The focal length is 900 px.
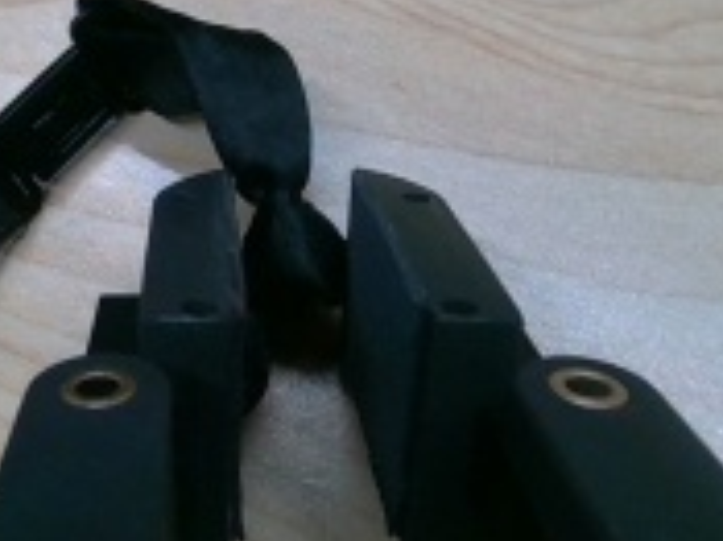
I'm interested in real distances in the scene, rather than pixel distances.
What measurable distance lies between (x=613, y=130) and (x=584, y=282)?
2.3 cm

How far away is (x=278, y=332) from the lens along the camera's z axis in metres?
0.10

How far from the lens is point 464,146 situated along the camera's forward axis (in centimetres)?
12.5

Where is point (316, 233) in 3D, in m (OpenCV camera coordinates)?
(-0.005, -0.004, 0.097)

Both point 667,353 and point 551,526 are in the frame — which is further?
point 667,353

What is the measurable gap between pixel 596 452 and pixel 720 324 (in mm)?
57

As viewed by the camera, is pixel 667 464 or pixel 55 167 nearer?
pixel 667 464

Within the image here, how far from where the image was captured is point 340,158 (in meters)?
0.12

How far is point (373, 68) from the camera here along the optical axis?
0.13 metres

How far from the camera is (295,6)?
13.4 centimetres

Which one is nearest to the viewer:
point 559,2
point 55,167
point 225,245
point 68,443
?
point 68,443

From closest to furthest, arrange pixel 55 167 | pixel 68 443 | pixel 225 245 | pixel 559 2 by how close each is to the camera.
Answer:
pixel 68 443, pixel 225 245, pixel 55 167, pixel 559 2

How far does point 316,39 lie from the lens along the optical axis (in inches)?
5.18

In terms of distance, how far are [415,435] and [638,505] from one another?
0.83 inches

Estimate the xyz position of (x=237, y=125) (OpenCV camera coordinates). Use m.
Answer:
(-0.014, -0.016, 0.096)

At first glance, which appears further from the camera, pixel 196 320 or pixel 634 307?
pixel 634 307

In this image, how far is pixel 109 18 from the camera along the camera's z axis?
0.352ft

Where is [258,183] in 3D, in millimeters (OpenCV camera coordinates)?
(-11, -9, 96)

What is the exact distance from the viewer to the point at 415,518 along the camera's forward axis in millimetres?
81

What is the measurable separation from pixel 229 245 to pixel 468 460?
0.094 feet

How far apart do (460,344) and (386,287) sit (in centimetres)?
1.2

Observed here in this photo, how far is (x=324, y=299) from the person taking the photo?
0.10m
